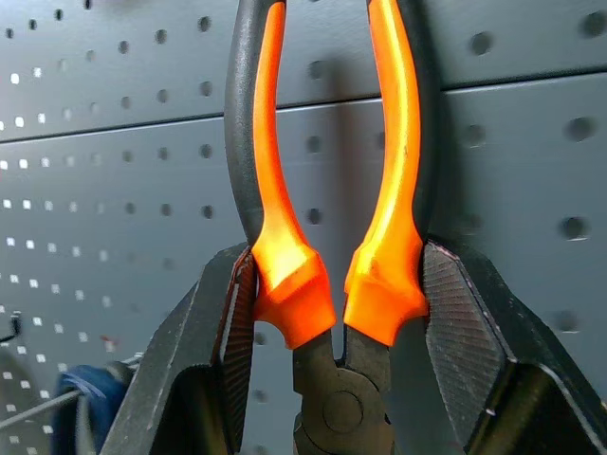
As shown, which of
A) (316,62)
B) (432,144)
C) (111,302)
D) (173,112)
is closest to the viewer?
(432,144)

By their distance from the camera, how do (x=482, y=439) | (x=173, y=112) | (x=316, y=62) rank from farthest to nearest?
(x=173, y=112)
(x=316, y=62)
(x=482, y=439)

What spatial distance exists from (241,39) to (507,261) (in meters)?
0.09

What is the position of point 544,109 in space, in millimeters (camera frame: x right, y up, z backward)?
(65, 31, -99)

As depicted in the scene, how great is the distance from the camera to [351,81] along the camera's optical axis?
0.12 metres

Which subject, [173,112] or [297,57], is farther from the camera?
[173,112]

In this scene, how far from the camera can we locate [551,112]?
0.325 ft

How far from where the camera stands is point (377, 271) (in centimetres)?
8.0

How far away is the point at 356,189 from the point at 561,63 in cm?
6.5

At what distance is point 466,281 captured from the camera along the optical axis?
71mm

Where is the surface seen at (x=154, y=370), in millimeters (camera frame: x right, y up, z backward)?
(-24, -24, -60)

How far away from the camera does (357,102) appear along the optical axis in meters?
0.12

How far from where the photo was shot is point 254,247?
0.09 metres

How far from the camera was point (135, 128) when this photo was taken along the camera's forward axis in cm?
17.4

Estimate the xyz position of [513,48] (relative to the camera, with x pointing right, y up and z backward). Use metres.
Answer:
(0.058, 0.048, -0.100)

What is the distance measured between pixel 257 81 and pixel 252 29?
13mm

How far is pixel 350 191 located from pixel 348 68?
40 millimetres

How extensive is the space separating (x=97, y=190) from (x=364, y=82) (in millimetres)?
147

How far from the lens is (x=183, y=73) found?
15.6cm

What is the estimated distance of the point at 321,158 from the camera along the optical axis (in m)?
0.13

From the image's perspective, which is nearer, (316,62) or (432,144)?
(432,144)

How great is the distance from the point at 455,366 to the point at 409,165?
43 millimetres

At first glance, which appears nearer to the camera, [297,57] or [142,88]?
[297,57]
